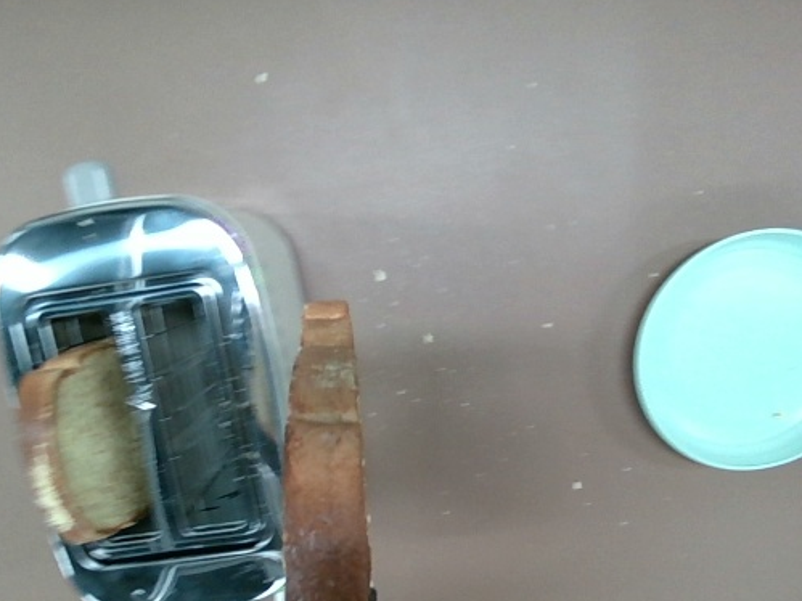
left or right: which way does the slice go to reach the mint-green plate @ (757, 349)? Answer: right
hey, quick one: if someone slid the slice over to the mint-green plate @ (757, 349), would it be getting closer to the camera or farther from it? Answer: farther
